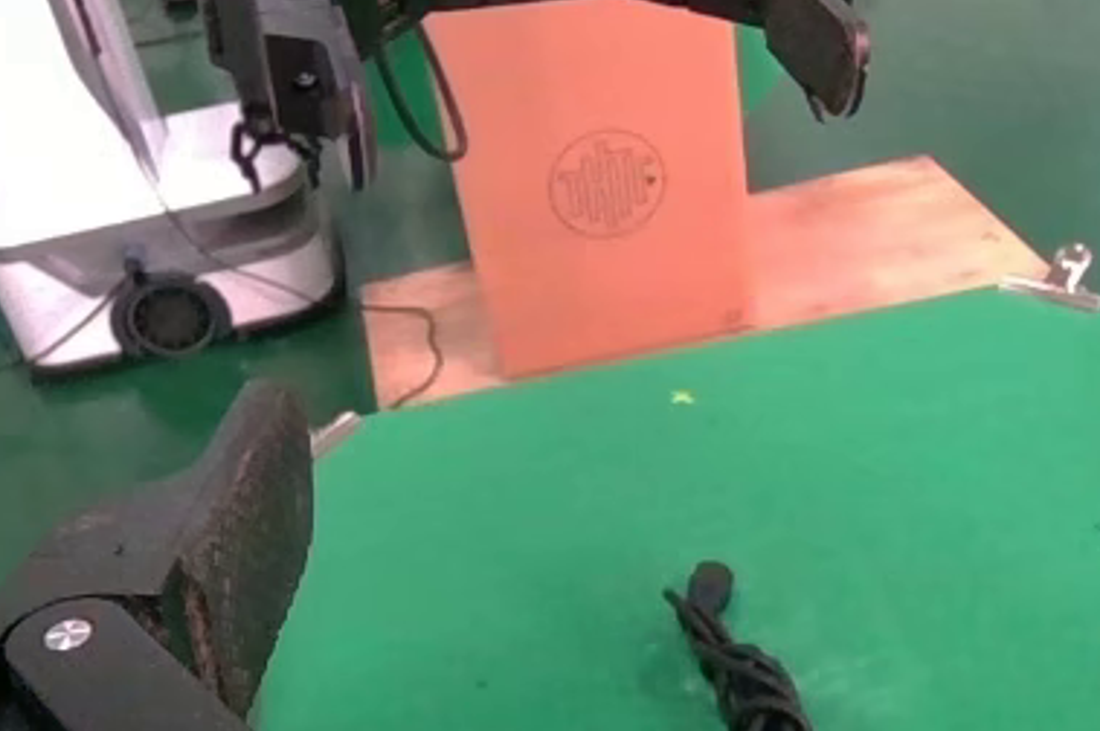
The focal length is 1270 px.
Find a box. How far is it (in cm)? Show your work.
Location: (593, 79)
Edge pixels: (459, 199), (742, 148)
Apparent size = sqrt((742 - 459)**2 + (199 - 148)**2) = 288 px
Actual size ~ 34.9 cm
Distance from the camera = focal length * actual size / apparent size = 1270 * 34.9 / 288 = 153.9 cm
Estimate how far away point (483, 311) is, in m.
1.910
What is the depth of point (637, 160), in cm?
153.6
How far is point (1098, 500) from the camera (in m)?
0.685
